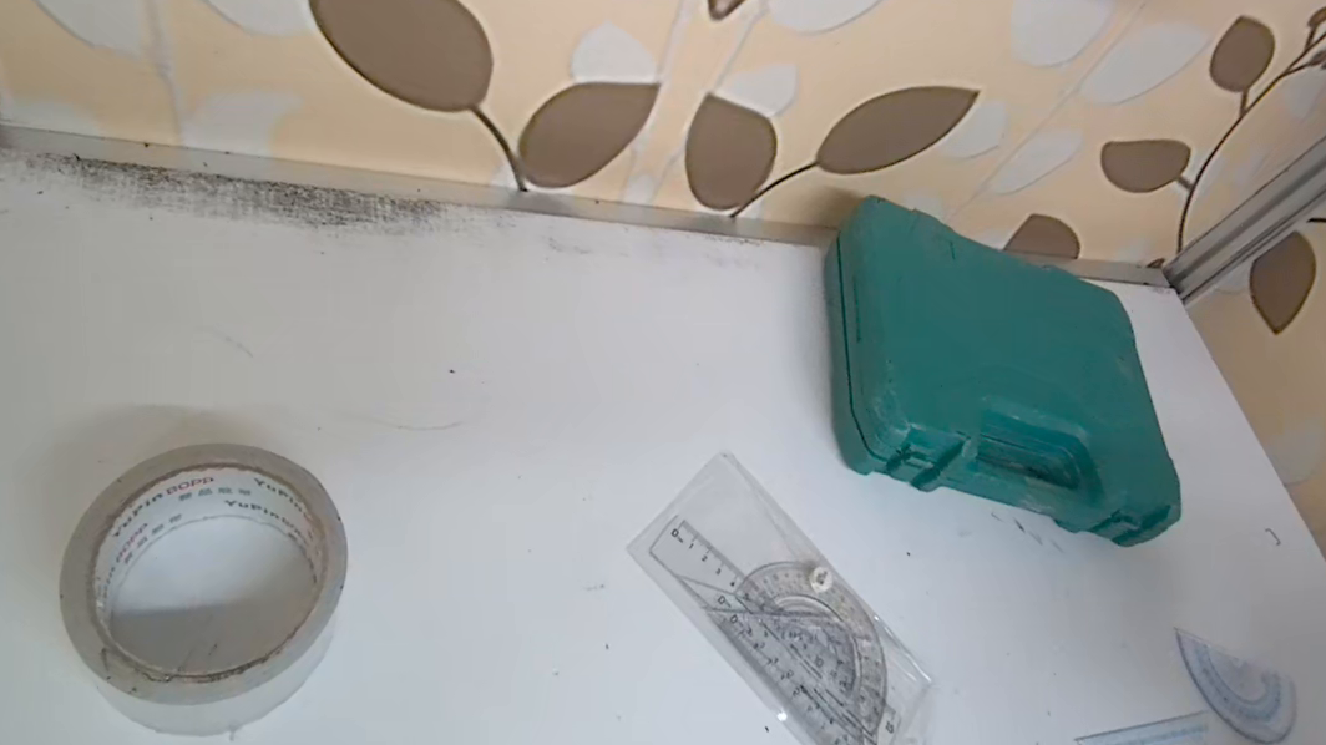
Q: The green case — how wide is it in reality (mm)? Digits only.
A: 244
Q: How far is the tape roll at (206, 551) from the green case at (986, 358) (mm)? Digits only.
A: 454
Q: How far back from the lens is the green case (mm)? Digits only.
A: 548
